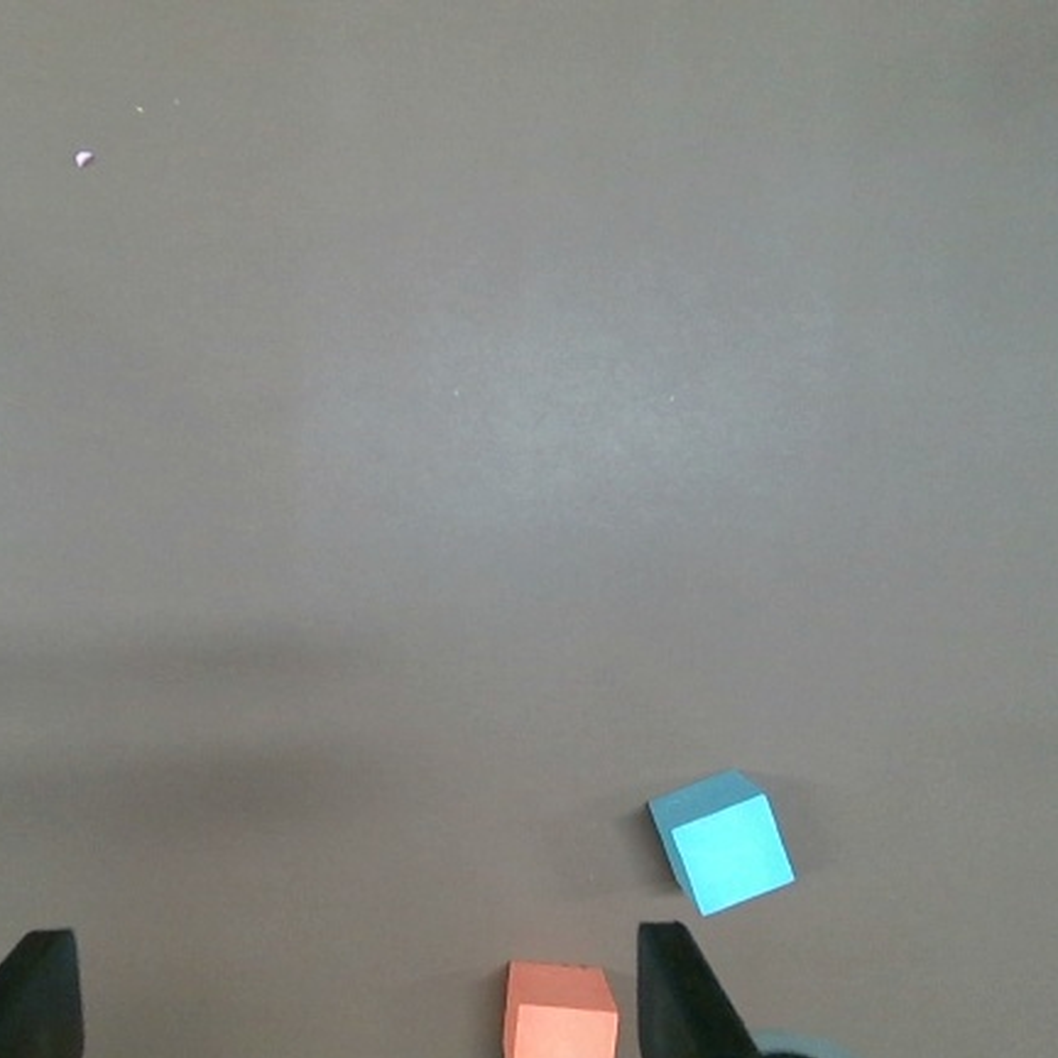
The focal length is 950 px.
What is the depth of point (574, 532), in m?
0.61
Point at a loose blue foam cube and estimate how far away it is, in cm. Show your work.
Position in the image: (723, 841)
Edge pixels: (699, 783), (746, 901)
Apparent span = √((746 - 699)² + (901 - 783)²) = 127 px
Actual span ≈ 7.6 cm
Depth = focal length × actual span / apparent span = 950 × 7.6 / 127 = 56.9 cm
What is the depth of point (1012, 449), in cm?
60.5
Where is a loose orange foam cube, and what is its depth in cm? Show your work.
Position in the image: (562, 1032)
Edge pixels: (502, 1028), (619, 1037)
Apparent span = √((619 - 502)² + (1037 - 1028)²) = 117 px
Actual span ≈ 7.3 cm
Depth = focal length × actual span / apparent span = 950 × 7.3 / 117 = 59.3 cm
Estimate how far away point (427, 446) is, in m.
0.60
